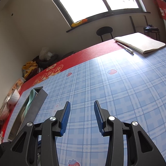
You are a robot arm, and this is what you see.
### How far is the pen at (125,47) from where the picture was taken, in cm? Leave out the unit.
27.9

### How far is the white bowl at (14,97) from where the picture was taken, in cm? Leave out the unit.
43.0

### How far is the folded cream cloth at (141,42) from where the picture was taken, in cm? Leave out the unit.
24.9

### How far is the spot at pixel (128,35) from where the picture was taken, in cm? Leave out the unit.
37.1

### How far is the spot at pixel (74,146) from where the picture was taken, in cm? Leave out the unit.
11.4

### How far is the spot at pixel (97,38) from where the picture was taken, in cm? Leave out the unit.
104.9

